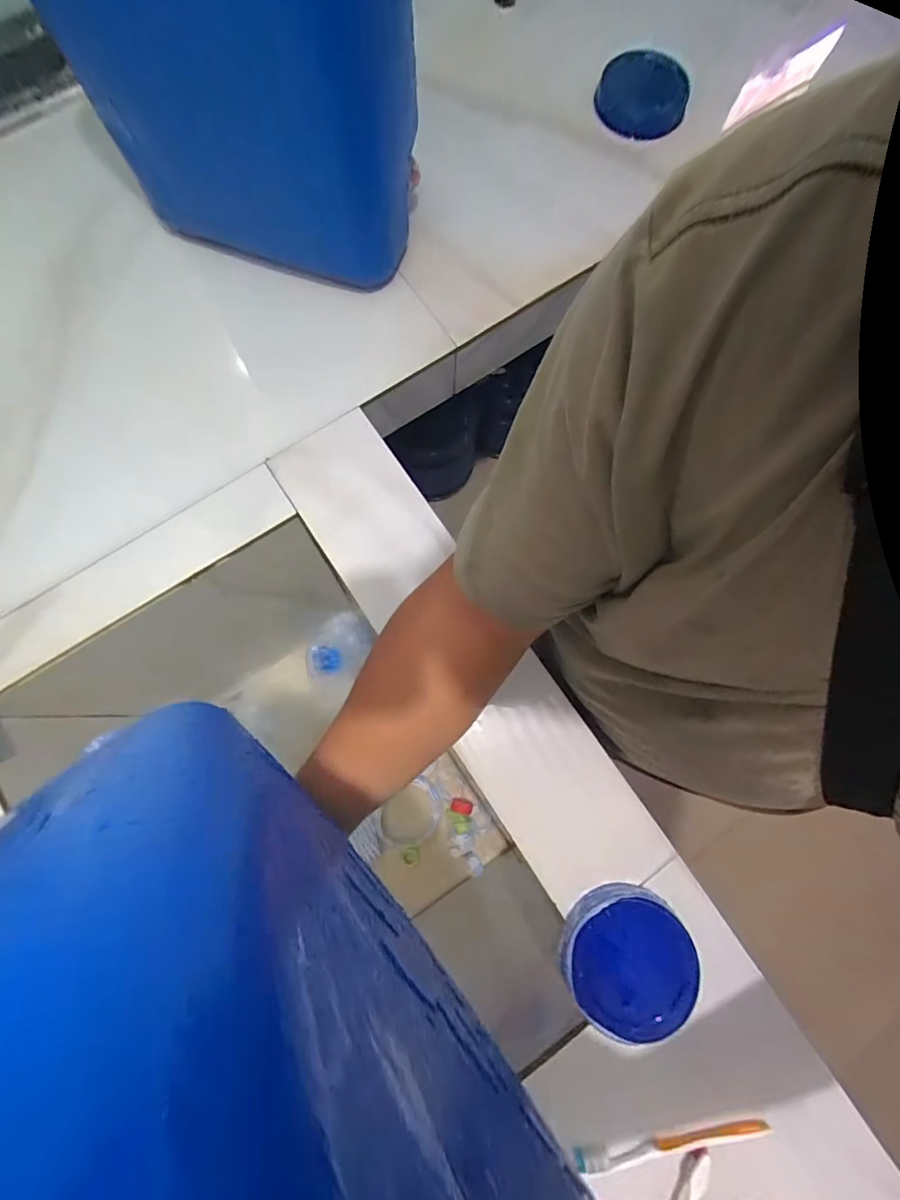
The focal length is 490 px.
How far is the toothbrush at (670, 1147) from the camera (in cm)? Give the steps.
Edge pixels: (573, 1164), (770, 1129)
True size across the view ≈ 17.8 cm
Size in the image = √((770 - 573)² + (1164 - 1129)²) = 200 px
Distance = focal length × true size / size in the image = 490 × 17.8 / 200 = 43.6 cm
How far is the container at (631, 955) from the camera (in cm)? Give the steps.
Edge pixels: (630, 883), (630, 1046)
True size across the view ≈ 15.2 cm
Size in the image = 1046 - 883 = 163 px
Distance = focal length × true size / size in the image = 490 × 15.2 / 163 = 45.7 cm
